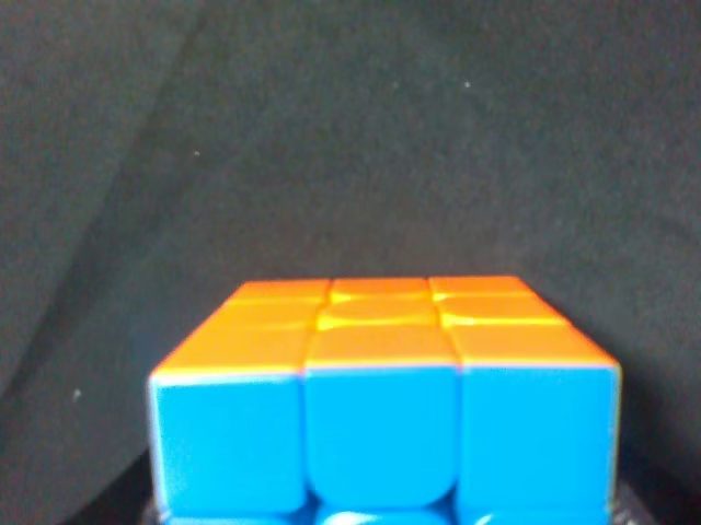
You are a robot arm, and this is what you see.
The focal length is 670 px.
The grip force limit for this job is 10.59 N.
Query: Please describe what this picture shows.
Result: A close-up of a puzzle cube with an orange top and a blue front, seen against a dark, slightly speckled surface.
Query: Camera distance of point (26, 404)? (in centimetres)
Result: 15.9
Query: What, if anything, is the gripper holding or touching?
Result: It appears to be holding or touching a puzzle cube at the bottom of the view.
Query: Give me the range from the camera to the cube at pixel (383, 406). (in centimetres)
Result: 8.3
Query: Give the depth of point (559, 456) relative to the camera. (in centimetres)
Result: 8.3
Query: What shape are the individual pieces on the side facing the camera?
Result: They are roughly square, some with rounded corners.
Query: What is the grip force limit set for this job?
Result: The grip force limit is 10.59 N.
